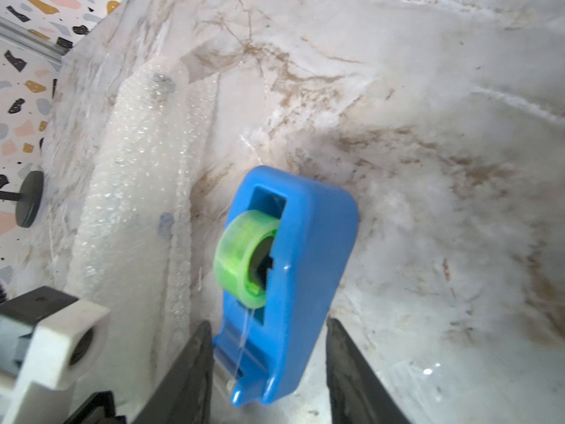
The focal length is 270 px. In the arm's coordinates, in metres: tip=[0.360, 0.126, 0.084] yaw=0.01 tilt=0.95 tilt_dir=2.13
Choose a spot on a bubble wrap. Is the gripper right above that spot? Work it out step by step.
Bubble wrap: pixel (122, 233)
Where the gripper would land: (348, 312)
Error right in the picture ≈ -0.169 m
Error up in the picture ≈ 0.047 m
Picture right, in the arm's axes = (cos(yaw), sin(yaw)) = (cos(0.01), sin(0.01)) = (1.000, 0.010)
Picture up, in the arm's axes = (-sin(yaw), cos(yaw)) = (-0.010, 1.000)
Move = error right × picture right + error up × picture up = -0.169 × (1.000, 0.010) + 0.047 × (-0.010, 1.000) = (-0.169, 0.045) m
New position = tip + move = (0.360, 0.126) + (-0.169, 0.045) = (0.191, 0.171) m
Length of the move = √((-0.169)² + 0.045²) = 0.175 m
Lined up (within 0.02 m)? 0.175 ≥ 0.02, so no
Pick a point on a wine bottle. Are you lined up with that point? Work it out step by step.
Wine bottle: pixel (157, 115)
Where the gripper would land: (348, 312)
Error right in the picture ≈ -0.144 m
Error up in the picture ≈ 0.140 m
Picture right, in the arm's axes = (cos(yaw), sin(yaw)) = (cos(0.01), sin(0.01)) = (1.000, 0.010)
Picture up, in the arm's axes = (-sin(yaw), cos(yaw)) = (-0.010, 1.000)
Move = error right × picture right + error up × picture up = -0.144 × (1.000, 0.010) + 0.140 × (-0.010, 1.000) = (-0.145, 0.139) m
New position = tip + move = (0.360, 0.126) + (-0.145, 0.139) = (0.215, 0.265) m
Length of the move = √((-0.145)² + 0.139²) = 0.201 m
Lined up (within 0.02 m)? 0.201 ≥ 0.02, so no
